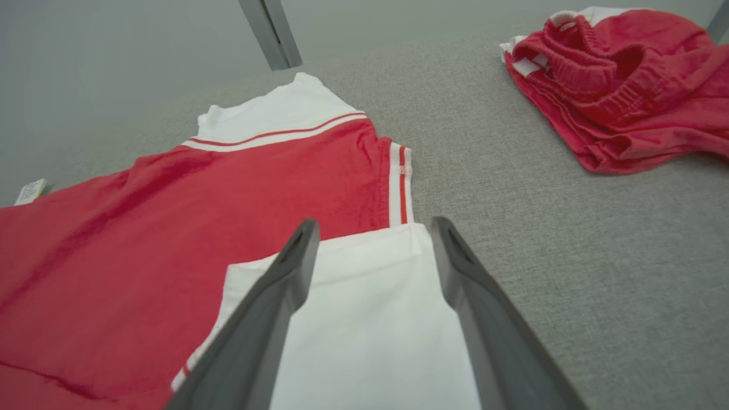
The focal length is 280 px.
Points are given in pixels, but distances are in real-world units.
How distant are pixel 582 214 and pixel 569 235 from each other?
0.017 metres

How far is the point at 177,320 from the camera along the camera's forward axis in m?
0.167

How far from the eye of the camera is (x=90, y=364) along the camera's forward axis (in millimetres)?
162

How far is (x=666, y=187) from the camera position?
159mm

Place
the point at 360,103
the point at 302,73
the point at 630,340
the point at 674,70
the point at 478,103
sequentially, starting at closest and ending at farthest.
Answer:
1. the point at 630,340
2. the point at 674,70
3. the point at 478,103
4. the point at 360,103
5. the point at 302,73

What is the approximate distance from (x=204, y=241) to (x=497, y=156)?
0.212 m

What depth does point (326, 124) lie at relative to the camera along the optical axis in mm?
234

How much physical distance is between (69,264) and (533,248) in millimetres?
328

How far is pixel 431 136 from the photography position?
215 mm

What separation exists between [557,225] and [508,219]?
26 millimetres

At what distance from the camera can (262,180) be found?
0.214 meters

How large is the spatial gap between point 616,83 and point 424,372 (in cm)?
19.7

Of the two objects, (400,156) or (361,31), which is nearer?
(400,156)

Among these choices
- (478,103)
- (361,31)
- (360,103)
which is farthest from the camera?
(361,31)

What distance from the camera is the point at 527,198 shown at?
0.559ft

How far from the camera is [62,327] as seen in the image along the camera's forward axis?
179mm

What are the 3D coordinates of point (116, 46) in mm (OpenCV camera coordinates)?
(-525, -331, 569)

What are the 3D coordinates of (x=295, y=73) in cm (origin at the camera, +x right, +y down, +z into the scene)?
(-8.0, -15.3, 32.9)

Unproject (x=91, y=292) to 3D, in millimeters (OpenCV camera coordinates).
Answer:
(-192, 64, 190)

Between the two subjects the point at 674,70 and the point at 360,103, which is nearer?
the point at 674,70

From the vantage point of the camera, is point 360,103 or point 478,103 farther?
point 360,103

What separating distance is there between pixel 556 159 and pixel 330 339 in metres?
0.179

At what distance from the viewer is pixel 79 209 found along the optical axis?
0.233 m
